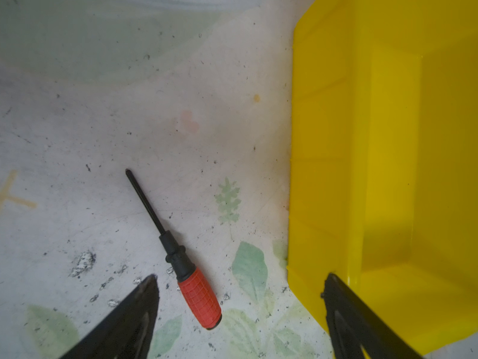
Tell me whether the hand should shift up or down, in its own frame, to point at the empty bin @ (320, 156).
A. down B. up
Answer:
B. up
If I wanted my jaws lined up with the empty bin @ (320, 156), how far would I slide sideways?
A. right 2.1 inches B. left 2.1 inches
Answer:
A. right 2.1 inches
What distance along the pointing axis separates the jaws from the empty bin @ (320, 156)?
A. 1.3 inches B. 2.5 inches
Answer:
B. 2.5 inches
